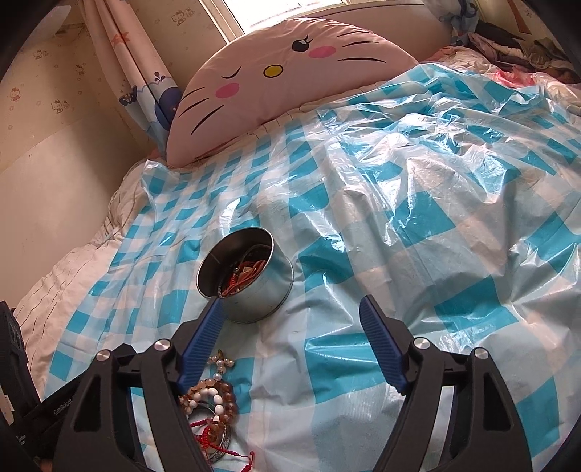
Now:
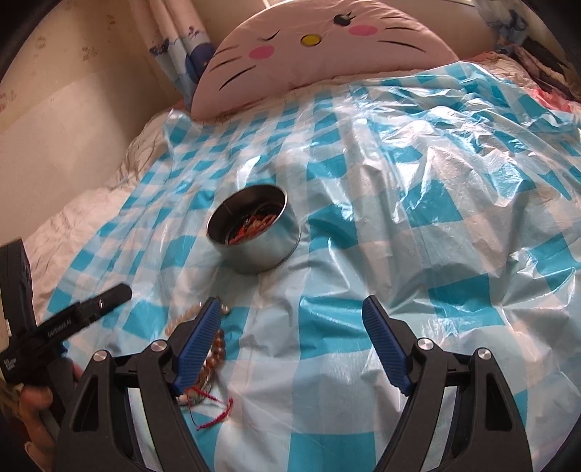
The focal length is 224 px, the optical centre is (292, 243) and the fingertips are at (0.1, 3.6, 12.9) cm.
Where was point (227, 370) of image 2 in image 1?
[242, 424]
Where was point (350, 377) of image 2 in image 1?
[372, 414]
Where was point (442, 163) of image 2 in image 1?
[424, 173]
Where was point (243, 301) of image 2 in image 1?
[247, 351]
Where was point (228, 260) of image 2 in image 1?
[224, 311]
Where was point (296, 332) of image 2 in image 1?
[307, 377]
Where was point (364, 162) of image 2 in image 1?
[345, 188]
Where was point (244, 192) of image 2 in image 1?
[229, 238]
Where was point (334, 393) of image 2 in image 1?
[356, 432]
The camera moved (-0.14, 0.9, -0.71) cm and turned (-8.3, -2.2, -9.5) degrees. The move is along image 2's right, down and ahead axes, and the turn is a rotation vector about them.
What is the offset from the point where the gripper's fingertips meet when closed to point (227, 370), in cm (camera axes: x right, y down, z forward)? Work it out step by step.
Same point in image 1: (242, 424)
Lens distortion: too large to triangulate
Depth by eye ≈ 15.6 cm
Right of the camera ≈ -5.3 cm
Down from the camera ≈ 10.3 cm
From the fingertips = (right, down, depth) − fingertips = (-5.3, 10.3, 15.6) − (0.1, 3.6, 12.9) = (-5.4, 6.7, 2.7) cm
Between the fingers? no
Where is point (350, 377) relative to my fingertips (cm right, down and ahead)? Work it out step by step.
Same point in image 1: (372, 414)
Lens distortion: too large to triangulate
Depth by eye ≈ 11.2 cm
Right of the camera ≈ 3.5 cm
Down from the camera ≈ 7.9 cm
From the fingertips = (right, down, depth) − fingertips = (3.5, 7.9, 11.2) − (0.1, 3.6, 12.9) = (3.4, 4.3, -1.7) cm
Between the fingers? no
